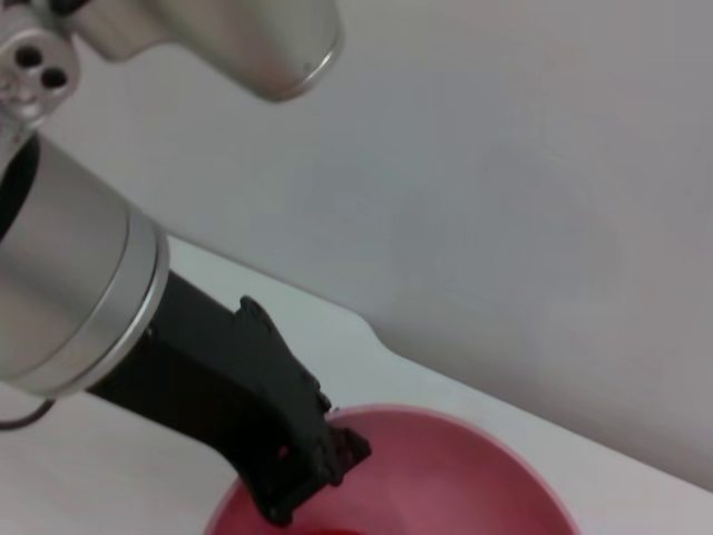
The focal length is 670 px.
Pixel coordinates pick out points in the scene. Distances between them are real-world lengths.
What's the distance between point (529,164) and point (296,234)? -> 221 mm
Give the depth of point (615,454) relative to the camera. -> 451 mm
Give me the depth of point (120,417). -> 486 mm
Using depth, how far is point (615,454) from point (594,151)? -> 206 mm
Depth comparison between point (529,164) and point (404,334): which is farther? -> Point (404,334)
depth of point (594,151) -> 377 mm
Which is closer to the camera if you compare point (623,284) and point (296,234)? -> Point (623,284)
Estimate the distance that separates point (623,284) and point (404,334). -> 192 mm
